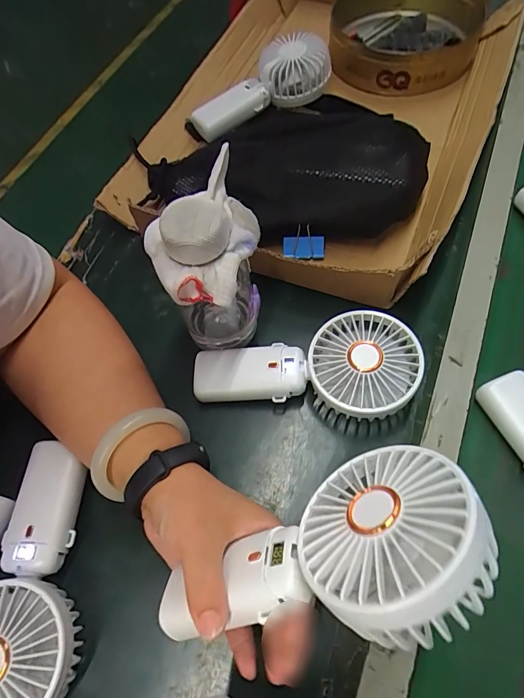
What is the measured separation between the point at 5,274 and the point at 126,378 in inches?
4.22

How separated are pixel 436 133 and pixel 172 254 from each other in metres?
0.493

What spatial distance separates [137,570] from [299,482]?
14.0 cm

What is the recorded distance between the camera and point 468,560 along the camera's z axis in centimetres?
15.6

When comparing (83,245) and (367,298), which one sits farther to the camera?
(83,245)

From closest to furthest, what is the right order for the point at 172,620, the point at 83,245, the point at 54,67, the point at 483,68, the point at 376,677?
the point at 172,620, the point at 376,677, the point at 83,245, the point at 483,68, the point at 54,67

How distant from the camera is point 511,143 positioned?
52.8 cm

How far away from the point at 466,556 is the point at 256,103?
481mm

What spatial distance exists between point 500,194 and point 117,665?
67.0cm

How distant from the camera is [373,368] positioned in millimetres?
311

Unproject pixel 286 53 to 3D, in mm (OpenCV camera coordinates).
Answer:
(27, -332, 450)

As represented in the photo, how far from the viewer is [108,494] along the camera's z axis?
0.961 ft

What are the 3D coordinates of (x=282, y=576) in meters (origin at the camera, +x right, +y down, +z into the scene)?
(0.011, 0.118, 0.207)

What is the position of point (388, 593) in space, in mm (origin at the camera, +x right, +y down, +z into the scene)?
(50, 98, 160)

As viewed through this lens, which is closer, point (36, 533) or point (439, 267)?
point (36, 533)

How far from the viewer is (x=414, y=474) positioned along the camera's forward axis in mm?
197

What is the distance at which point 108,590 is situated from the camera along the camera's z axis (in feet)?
0.964

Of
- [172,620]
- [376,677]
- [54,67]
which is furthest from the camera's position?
[54,67]

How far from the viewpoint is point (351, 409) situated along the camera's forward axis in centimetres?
30.5

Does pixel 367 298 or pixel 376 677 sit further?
pixel 367 298

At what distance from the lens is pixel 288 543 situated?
8.67 inches

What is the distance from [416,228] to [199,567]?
1.229 feet

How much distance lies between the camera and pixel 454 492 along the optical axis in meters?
0.178
